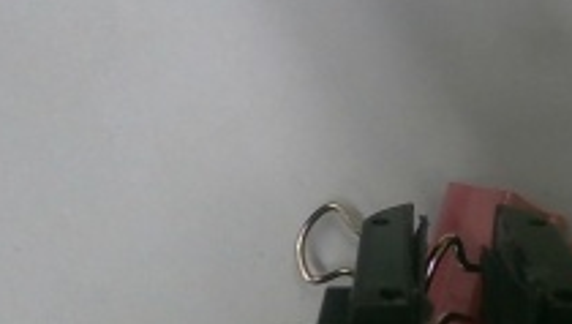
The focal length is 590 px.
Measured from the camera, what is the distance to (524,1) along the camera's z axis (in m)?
0.136

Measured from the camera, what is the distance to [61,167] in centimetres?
14.6

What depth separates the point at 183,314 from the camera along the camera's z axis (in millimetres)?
139

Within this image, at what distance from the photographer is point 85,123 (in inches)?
5.76

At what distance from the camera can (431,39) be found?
138 mm

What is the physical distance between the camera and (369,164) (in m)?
0.137

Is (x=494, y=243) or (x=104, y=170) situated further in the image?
(x=104, y=170)

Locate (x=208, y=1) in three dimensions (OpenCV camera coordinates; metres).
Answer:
(-0.017, -0.036, 0.145)

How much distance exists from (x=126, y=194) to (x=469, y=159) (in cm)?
7.9

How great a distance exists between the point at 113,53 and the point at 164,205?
0.120 feet

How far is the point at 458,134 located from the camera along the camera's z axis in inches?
5.31

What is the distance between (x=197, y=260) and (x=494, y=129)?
0.075 m

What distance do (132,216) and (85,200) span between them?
11 mm

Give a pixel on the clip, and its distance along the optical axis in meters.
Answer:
(467,295), 0.093 meters

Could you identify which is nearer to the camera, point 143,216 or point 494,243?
point 494,243

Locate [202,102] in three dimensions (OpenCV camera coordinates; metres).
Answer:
(-0.018, -0.013, 0.143)

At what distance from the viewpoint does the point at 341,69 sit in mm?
140
